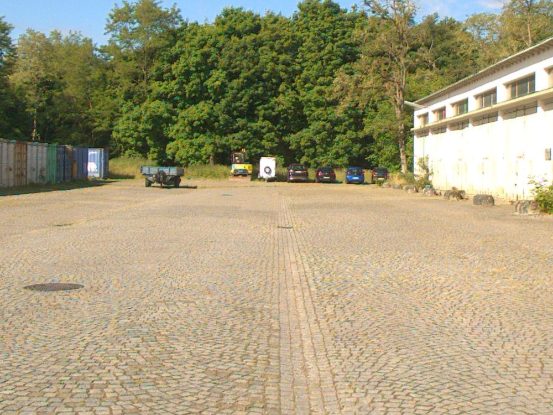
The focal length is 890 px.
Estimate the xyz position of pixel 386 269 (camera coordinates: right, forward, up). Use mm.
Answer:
(1635, 13240, -878)

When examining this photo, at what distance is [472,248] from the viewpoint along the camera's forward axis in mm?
16323

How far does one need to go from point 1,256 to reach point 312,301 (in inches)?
273

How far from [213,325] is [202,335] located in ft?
1.50

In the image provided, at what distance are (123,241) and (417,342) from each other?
11.2 meters

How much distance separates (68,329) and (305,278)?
4.86 metres

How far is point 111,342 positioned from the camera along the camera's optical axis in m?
7.83

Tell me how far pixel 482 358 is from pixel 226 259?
823cm

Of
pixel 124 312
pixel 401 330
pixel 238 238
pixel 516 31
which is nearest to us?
pixel 401 330

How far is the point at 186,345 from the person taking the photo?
24.9 ft

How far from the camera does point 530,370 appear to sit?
6566 mm

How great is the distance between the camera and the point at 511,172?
37450 millimetres

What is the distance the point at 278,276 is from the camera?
12704mm

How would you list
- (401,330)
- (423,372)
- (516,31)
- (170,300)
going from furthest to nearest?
(516,31), (170,300), (401,330), (423,372)

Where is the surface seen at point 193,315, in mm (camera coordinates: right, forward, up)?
(-841, 9127, -1044)

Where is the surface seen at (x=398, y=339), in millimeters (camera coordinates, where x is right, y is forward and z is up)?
(1083, 7955, -1114)

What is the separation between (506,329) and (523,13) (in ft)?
210

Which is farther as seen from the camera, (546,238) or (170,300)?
(546,238)

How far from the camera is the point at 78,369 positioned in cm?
679

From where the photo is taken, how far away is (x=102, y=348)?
744 cm

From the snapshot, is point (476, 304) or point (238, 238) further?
point (238, 238)

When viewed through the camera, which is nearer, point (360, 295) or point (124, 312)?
point (124, 312)

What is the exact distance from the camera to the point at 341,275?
41.4ft
